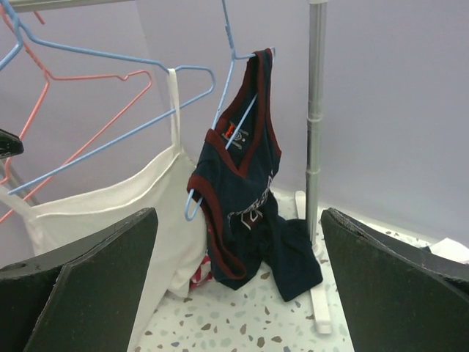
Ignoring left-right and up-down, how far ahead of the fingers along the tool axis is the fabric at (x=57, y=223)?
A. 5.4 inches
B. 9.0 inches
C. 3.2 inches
C

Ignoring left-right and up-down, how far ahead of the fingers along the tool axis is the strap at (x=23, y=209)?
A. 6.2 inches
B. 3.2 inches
B

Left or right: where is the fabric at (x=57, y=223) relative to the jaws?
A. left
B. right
A

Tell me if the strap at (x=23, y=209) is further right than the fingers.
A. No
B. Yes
A

